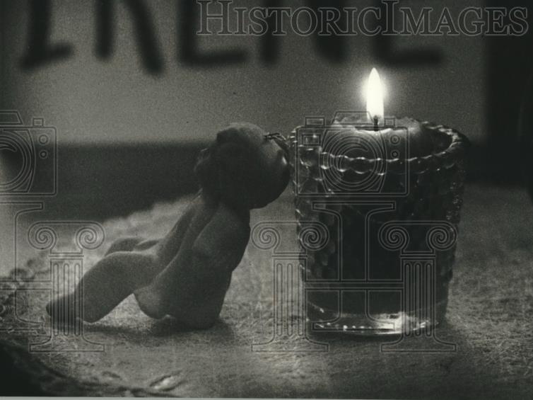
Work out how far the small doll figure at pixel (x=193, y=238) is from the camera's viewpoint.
43.2 centimetres
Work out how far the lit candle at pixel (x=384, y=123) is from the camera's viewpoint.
43.2 centimetres
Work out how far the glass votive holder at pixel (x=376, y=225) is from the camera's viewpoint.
43.1 centimetres
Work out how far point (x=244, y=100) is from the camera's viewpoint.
43.5 centimetres
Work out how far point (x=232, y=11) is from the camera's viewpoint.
43.6 centimetres
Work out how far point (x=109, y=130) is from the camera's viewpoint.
43.6 centimetres
